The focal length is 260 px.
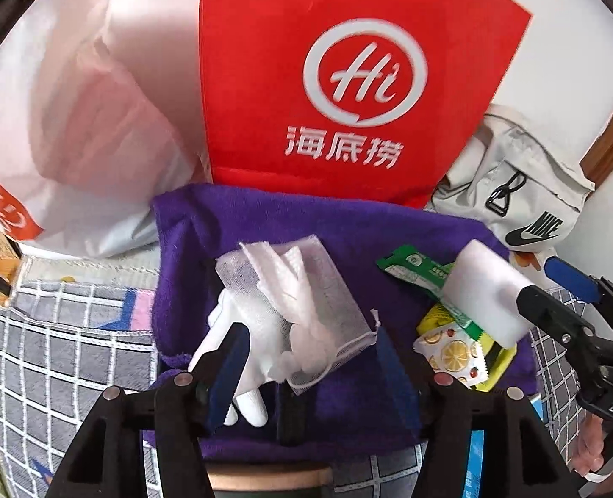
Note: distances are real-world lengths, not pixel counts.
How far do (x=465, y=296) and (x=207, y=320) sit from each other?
0.204 metres

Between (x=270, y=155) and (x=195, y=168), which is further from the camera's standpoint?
(x=195, y=168)

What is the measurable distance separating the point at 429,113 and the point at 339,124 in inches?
2.87

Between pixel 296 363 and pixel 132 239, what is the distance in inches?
6.61

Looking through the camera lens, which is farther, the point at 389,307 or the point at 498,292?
the point at 389,307

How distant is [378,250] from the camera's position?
0.255 meters

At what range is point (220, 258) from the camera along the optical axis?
0.175 metres

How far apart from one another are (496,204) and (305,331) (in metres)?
0.267

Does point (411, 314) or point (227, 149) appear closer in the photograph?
point (227, 149)

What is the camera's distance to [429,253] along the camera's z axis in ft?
0.861

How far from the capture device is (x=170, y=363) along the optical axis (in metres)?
0.141

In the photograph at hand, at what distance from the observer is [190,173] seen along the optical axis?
0.725 ft

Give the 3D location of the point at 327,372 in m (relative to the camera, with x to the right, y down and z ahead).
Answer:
(0.014, 0.081, 0.158)

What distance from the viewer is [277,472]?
100 millimetres

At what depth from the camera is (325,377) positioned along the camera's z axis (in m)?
0.182

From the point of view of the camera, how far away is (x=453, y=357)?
182 millimetres

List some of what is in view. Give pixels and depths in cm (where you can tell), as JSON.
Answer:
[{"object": "red paper bag", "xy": [338, 77], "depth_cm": 14.6}, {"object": "white sponge block", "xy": [486, 289], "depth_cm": 15.5}, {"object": "white plastic bag", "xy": [63, 115]}, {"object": "grey checked cloth", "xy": [63, 349]}, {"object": "beige Nike bag", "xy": [520, 195], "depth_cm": 23.2}, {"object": "white glove", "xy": [262, 338], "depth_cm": 15.6}]

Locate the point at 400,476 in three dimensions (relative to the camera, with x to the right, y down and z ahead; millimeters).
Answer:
(77, 187, 143)
